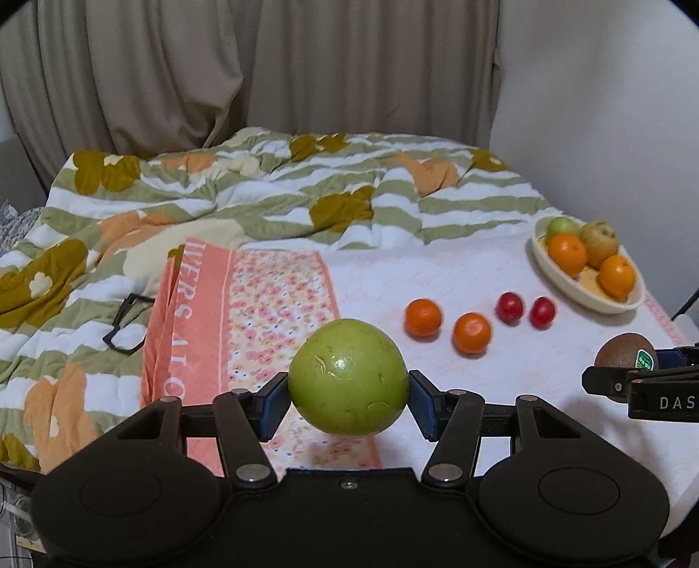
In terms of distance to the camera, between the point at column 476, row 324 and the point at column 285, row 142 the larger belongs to the point at column 285, row 142.
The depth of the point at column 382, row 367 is 5.0in.
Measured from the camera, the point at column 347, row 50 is 40.2in away.
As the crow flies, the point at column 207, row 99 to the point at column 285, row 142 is 13.9in.
